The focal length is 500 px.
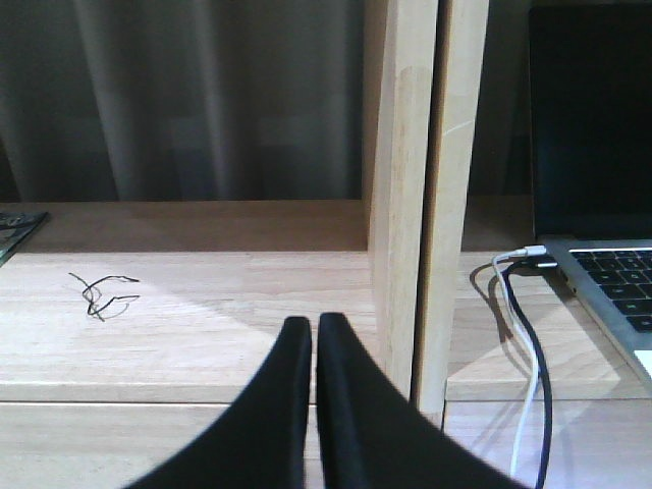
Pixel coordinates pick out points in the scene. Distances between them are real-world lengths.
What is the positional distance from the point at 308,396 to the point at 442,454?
0.091 ft

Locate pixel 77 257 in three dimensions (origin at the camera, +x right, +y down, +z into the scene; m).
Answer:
(-0.227, 0.033, 0.487)

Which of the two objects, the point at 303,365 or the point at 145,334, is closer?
the point at 303,365

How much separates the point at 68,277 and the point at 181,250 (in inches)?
3.98

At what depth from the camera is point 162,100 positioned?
618 mm

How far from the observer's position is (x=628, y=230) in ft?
1.55

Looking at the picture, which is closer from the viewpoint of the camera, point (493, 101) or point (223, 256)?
point (223, 256)

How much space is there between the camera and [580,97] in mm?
472

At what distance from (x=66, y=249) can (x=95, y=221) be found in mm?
63

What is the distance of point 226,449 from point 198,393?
0.962 ft

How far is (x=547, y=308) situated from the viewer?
400 millimetres

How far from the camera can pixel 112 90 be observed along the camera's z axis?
1.979 feet

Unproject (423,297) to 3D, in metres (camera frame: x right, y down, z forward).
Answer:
(0.066, 0.046, 0.308)

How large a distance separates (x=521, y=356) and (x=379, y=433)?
317 mm

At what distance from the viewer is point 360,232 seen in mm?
517

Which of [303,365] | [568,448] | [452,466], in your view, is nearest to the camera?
[452,466]

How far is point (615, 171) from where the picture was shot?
1.549 ft

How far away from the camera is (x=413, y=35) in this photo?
0.24m

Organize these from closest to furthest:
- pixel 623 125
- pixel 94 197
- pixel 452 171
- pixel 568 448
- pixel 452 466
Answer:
1. pixel 452 466
2. pixel 452 171
3. pixel 568 448
4. pixel 623 125
5. pixel 94 197

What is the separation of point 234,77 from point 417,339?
40.8 cm

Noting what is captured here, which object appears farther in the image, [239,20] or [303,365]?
[239,20]

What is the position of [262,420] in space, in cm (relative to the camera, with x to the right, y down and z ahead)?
(-0.8, 2.9, 7.5)

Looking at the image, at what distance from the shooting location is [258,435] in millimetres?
70
